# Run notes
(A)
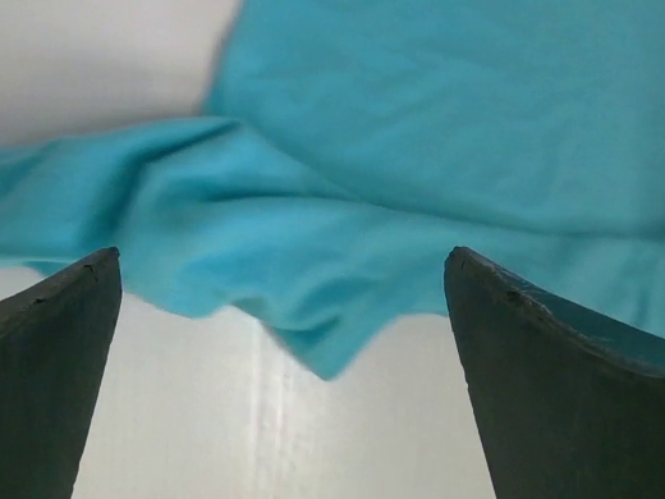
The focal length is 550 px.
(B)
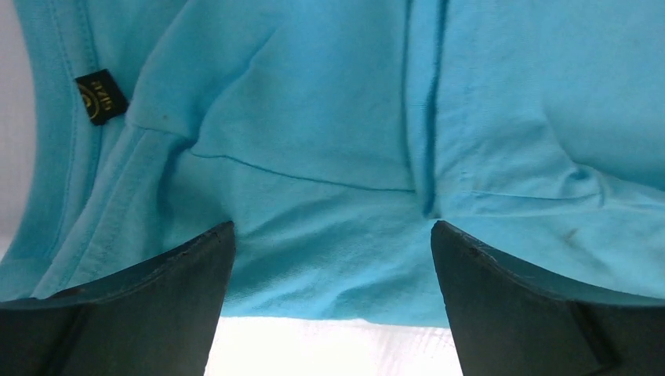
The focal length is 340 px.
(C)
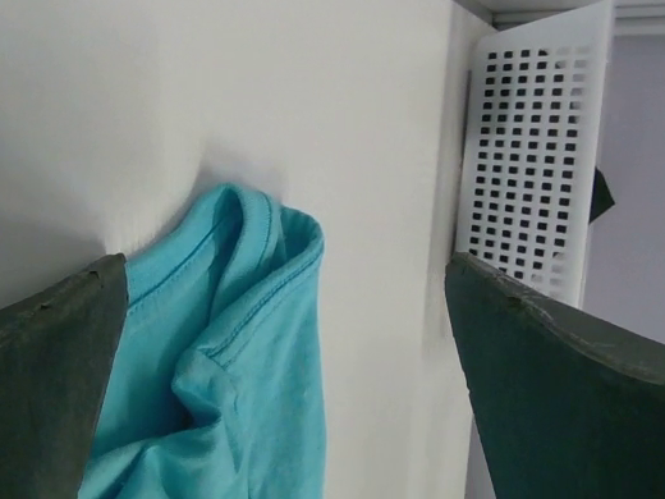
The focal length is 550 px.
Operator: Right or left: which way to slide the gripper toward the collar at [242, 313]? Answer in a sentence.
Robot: The side of the gripper that the collar at [242, 313] is on is the left.
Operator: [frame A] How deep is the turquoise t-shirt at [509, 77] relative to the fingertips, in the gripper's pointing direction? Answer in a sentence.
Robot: The turquoise t-shirt at [509, 77] lies ahead of the gripper tips, along the gripper axis, by 19.8 centimeters.
